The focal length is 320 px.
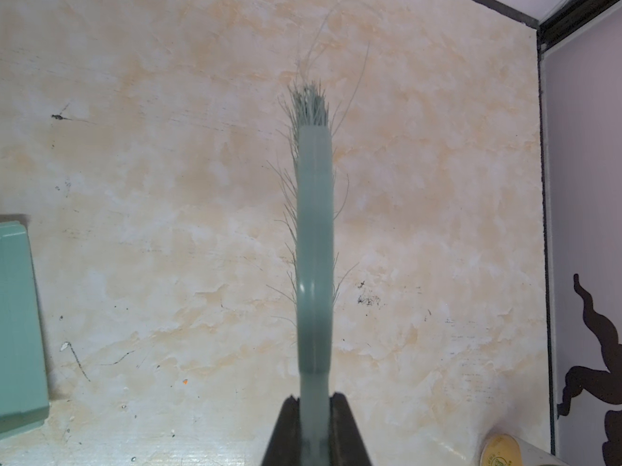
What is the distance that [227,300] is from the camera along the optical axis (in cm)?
29.5

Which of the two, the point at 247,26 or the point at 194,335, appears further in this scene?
the point at 247,26

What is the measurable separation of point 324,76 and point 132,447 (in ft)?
1.25

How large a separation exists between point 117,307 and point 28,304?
2.42 inches

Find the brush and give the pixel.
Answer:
[316, 237]

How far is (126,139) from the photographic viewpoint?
288mm

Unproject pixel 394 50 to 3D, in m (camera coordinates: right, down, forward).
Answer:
(0.105, -0.214, 0.394)

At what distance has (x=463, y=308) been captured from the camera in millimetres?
373

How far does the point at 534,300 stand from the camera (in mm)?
406

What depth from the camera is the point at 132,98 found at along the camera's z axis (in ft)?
0.97

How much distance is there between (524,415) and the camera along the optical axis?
1.239ft

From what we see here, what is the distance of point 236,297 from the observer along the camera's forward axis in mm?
298

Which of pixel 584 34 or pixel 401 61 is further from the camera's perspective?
pixel 584 34

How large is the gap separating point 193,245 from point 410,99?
302 mm

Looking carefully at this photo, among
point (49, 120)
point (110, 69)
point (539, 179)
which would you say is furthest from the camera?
point (539, 179)

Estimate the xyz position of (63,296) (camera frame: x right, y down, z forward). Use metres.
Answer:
(-0.201, 0.049, 0.258)

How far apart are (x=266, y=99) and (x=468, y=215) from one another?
274 mm

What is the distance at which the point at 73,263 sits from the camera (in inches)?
10.37
